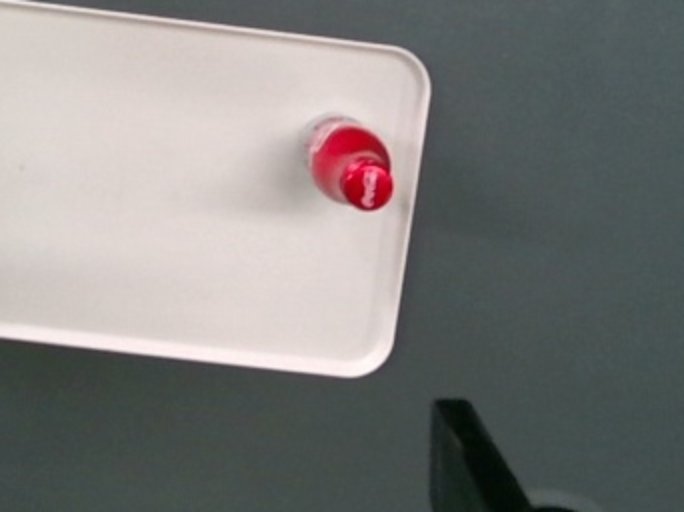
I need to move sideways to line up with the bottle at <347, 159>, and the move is 6.7 cm to the right.
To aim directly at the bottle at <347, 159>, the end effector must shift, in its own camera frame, up.
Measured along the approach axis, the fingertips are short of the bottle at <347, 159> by 29.0 cm.
